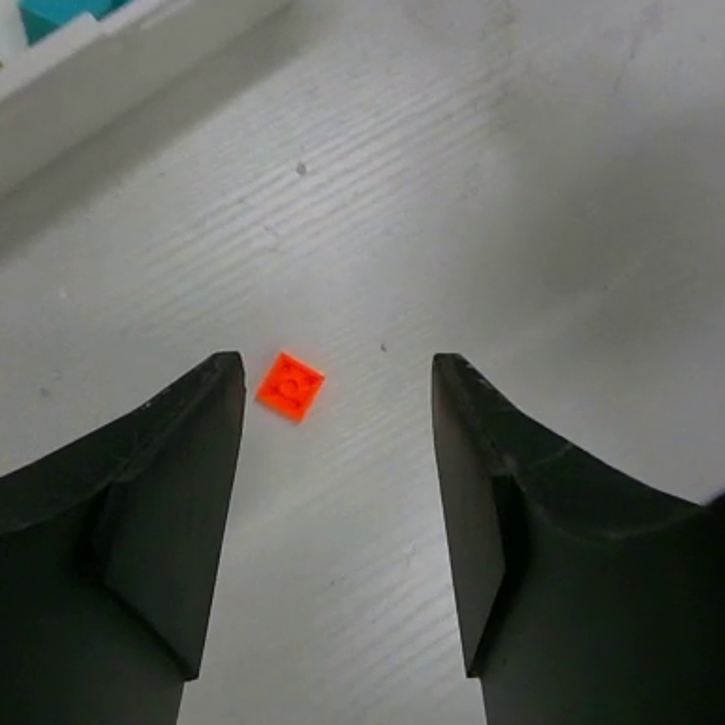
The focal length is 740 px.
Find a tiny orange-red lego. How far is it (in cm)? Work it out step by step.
Position in the image: (290, 389)
Endpoints: (277, 412), (304, 363)
Span in the image = √((304 - 277)² + (412 - 363)²) = 56 px
Actual span ≈ 1.7 cm
Distance from the camera = focal length × actual span / span in the image = 740 × 1.7 / 56 = 22.5 cm
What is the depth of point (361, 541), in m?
0.227
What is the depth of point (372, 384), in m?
0.235
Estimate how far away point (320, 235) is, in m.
0.239
